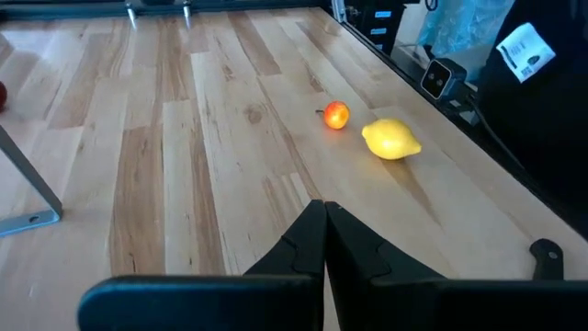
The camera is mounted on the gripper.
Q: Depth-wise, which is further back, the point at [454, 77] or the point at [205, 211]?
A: point at [454, 77]
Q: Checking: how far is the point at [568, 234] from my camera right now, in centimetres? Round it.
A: 28
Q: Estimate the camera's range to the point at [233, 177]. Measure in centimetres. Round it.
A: 30
